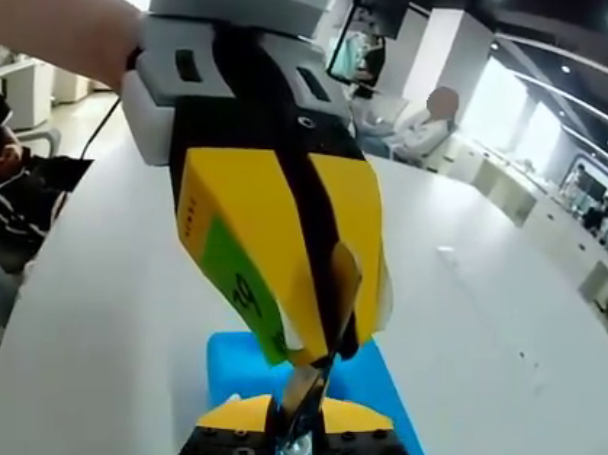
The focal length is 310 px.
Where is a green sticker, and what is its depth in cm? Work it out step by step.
Position in the image: (228, 267)
Edge pixels: (206, 237), (285, 345)
Apparent span = √((285 - 206)² + (345 - 237)²) = 134 px
Actual span ≈ 2.8 cm
Distance = focal length × actual span / apparent span = 310 × 2.8 / 134 = 6.5 cm
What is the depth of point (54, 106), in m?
2.583
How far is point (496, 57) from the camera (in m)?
3.291
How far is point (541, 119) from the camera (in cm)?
359.0
